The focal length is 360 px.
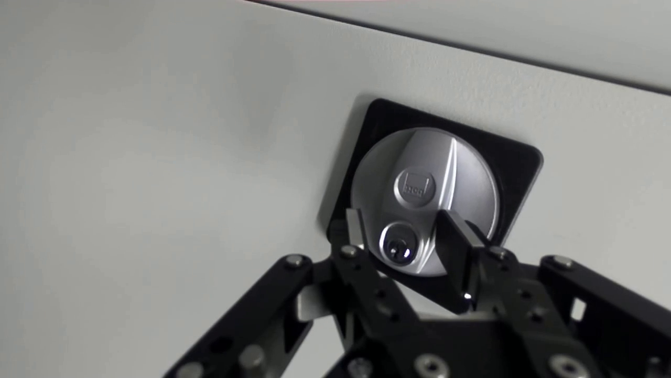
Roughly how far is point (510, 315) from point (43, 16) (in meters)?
0.495

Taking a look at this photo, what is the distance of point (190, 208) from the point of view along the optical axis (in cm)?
27.7

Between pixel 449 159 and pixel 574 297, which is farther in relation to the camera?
pixel 449 159

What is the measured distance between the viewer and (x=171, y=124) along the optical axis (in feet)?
0.933

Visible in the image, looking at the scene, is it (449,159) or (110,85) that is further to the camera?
(110,85)

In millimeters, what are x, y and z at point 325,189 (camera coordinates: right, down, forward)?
(-3, 1, 221)

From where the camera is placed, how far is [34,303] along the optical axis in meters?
0.406

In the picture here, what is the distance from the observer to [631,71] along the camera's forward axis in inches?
6.09

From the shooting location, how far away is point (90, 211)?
34.2cm

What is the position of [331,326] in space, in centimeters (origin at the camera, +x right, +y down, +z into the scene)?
(0.1, 8.6, 22.4)

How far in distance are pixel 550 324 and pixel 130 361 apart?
13.88 inches

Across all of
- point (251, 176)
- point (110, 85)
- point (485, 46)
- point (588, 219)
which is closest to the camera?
point (588, 219)

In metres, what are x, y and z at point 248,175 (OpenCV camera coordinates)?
(-0.057, -0.009, 0.249)

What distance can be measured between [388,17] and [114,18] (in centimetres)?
25.5

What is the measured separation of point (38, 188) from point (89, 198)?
102 mm

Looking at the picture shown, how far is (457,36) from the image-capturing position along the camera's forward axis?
0.188 metres

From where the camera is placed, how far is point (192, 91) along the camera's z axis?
0.273m

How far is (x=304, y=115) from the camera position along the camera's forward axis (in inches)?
8.92

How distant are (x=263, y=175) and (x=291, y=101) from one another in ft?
0.172

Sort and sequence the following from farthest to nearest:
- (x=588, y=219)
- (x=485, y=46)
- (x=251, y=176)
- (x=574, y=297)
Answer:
(x=251, y=176)
(x=485, y=46)
(x=588, y=219)
(x=574, y=297)

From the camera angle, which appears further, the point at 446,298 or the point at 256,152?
the point at 256,152

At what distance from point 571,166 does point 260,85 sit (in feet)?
0.609

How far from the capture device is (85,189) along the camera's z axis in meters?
0.345
